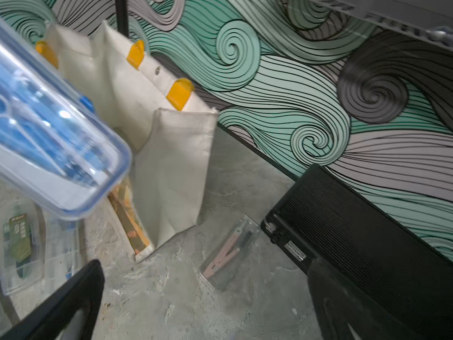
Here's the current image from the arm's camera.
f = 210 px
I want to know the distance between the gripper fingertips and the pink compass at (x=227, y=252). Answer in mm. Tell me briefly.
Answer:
The pink compass at (x=227, y=252) sits 304 mm from the gripper's fingertips.
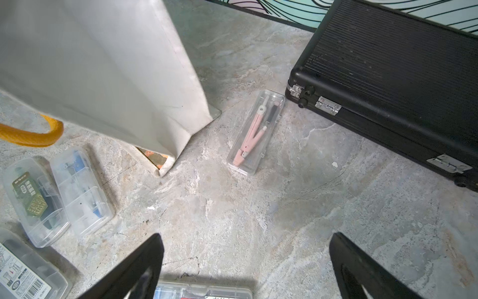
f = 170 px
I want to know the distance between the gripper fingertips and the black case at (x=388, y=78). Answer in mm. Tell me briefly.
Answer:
The black case at (x=388, y=78) sits 288 mm from the gripper's fingertips.
